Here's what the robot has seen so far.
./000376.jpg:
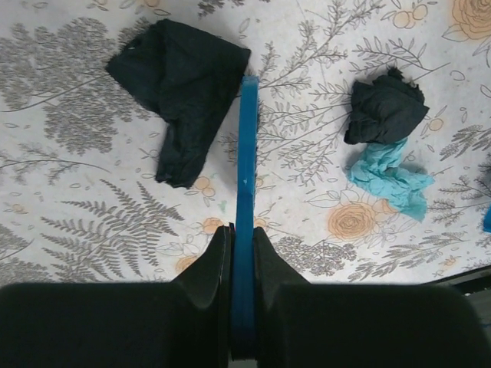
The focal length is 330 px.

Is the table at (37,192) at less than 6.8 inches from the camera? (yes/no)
No
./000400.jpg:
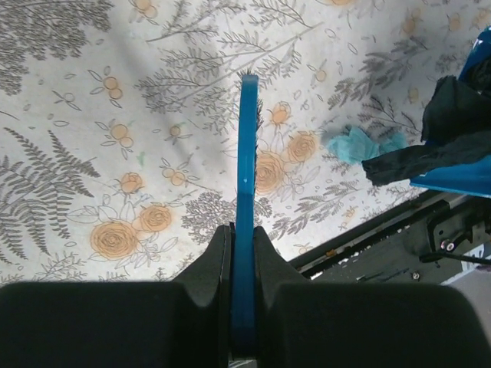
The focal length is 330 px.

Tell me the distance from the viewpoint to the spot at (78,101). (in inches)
Roughly 9.7 inches
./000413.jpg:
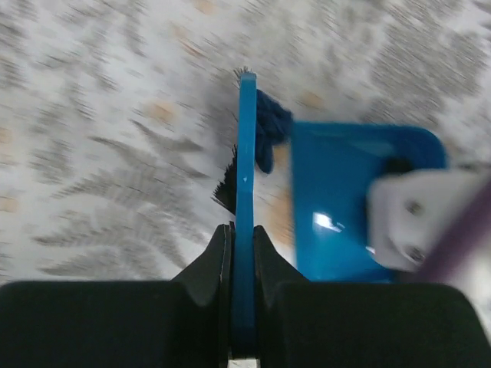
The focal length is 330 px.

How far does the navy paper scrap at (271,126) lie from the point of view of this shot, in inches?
Roughly 8.3 inches
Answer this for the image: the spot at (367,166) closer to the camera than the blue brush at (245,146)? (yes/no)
No
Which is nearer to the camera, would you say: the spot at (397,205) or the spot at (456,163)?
The spot at (397,205)
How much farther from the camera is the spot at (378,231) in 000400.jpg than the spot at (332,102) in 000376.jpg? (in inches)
6.2 inches
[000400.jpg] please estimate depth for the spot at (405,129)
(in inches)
Roughly 12.8 inches
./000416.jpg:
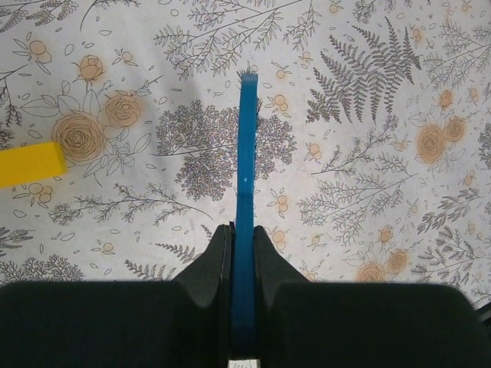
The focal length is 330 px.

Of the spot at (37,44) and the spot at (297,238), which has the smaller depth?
The spot at (37,44)
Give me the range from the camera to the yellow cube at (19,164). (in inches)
Roughly 9.1 inches
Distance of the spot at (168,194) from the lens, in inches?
Roughly 11.4 inches
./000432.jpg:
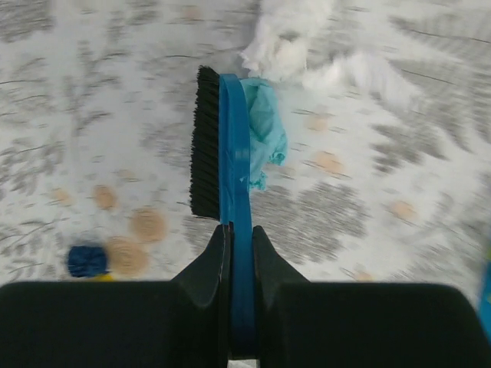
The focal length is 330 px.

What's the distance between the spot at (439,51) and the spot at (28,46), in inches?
Roughly 9.7 inches
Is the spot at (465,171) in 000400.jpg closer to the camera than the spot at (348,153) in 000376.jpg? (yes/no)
No
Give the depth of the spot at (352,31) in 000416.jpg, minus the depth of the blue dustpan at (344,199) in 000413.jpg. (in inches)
3.4 inches
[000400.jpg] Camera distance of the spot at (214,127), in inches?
Roughly 11.0 inches
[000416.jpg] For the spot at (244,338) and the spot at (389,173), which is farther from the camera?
The spot at (389,173)
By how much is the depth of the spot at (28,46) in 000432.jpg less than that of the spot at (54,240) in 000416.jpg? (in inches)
2.1 inches
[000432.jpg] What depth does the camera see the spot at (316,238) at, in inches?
Roughly 9.1 inches
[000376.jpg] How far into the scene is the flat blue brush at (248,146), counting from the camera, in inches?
Roughly 6.0 inches
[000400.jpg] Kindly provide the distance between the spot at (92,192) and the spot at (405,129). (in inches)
Roughly 11.7 inches
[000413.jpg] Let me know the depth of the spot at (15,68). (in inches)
Roughly 7.8 inches
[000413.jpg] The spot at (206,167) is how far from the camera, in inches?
Roughly 9.0 inches
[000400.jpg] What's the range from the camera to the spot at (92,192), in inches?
Roughly 10.8 inches
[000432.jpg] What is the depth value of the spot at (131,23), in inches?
Roughly 7.7 inches
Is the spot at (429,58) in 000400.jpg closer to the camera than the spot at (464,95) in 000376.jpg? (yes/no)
No
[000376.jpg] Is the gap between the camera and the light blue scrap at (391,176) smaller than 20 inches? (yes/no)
Yes
